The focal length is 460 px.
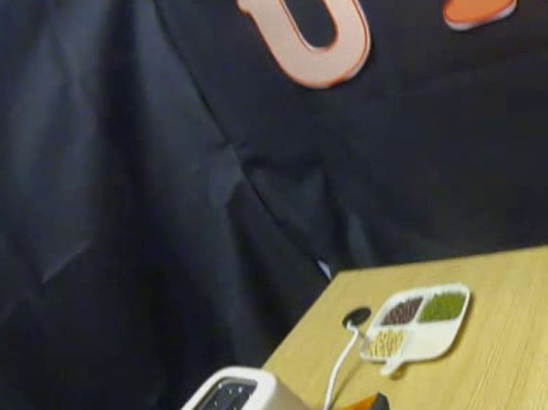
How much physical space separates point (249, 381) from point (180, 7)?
0.97 m

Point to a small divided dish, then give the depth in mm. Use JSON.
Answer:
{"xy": [417, 323], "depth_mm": 579}

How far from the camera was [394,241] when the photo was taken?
37.79 inches

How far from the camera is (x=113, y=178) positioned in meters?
1.04

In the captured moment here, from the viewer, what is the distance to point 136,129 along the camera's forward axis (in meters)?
1.09

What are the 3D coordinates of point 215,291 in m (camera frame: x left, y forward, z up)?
(0.151, 1.106, -0.228)

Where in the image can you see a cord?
(330,393)

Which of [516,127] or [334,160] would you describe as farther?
[334,160]

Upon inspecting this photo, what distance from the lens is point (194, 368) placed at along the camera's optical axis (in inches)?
42.09

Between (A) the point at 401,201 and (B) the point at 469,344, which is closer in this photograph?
(B) the point at 469,344

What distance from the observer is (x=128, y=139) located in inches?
42.28

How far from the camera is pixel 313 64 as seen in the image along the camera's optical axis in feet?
2.75

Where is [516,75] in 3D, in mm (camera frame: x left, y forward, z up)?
(-328, 573, 220)

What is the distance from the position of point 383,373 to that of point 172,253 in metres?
0.69

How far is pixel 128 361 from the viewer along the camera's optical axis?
99.5 centimetres

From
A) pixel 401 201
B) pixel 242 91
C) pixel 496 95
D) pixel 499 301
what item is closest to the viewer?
pixel 499 301

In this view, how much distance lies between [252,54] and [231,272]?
55.5 cm

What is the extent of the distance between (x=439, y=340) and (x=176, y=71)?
0.93 meters

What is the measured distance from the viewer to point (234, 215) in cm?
112.6
